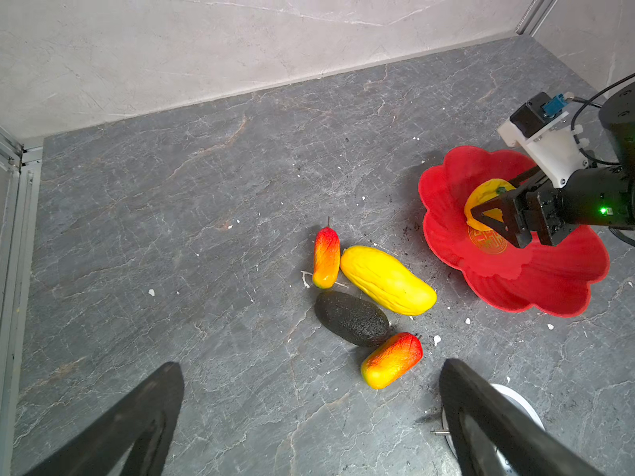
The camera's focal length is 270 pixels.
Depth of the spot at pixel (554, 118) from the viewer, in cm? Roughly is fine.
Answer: Estimated at 28 cm.
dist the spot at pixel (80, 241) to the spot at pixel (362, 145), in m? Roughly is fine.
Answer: Best guess: 0.48 m.
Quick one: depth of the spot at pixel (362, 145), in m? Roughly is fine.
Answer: Roughly 0.49 m from the viewpoint.
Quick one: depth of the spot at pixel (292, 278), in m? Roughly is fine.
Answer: The camera is 0.38 m from the spot at pixel (292, 278).
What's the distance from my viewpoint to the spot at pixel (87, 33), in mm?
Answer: I'd estimate 386 mm.
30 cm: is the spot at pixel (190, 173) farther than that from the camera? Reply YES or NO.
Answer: YES
